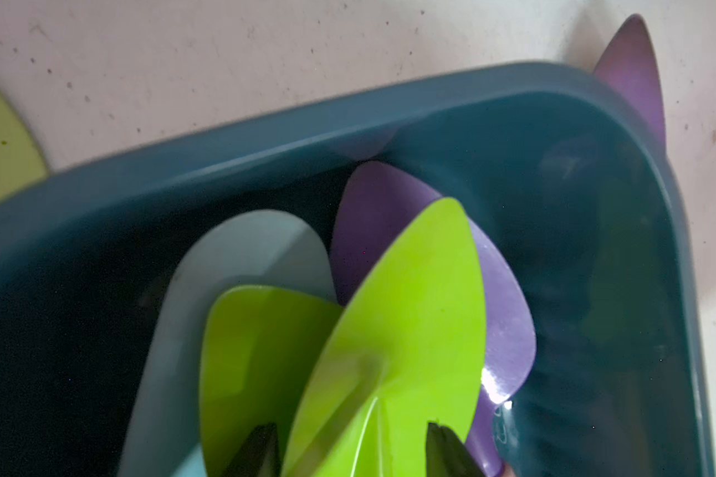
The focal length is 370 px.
The lateral offset of the purple blade seen at (382, 200) from the gripper fingertips is 1.0cm to the right.
Relative to the camera, the purple blade seen at (382, 200) sits at a depth of 10.8cm.
